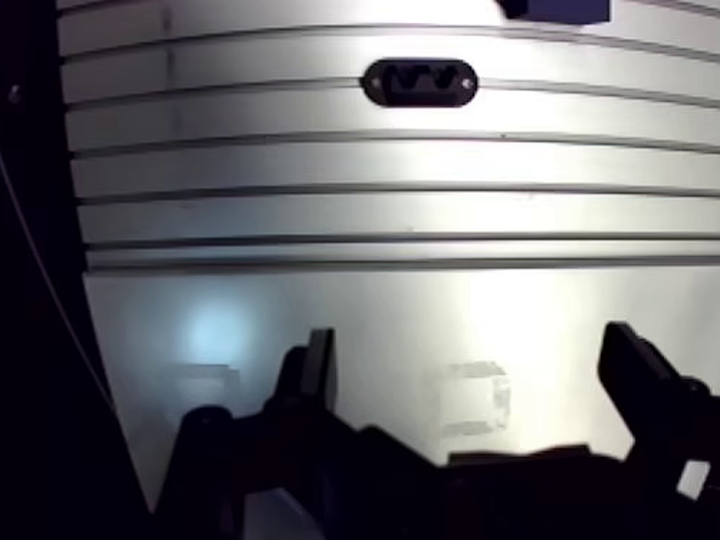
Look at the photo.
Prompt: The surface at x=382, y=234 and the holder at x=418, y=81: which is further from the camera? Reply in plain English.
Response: The surface at x=382, y=234, by depth.

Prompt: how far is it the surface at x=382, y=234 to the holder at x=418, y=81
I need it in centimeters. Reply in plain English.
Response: I'd say 15.5 cm.

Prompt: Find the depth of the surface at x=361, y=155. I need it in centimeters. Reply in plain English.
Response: Roughly 50.9 cm from the viewpoint.

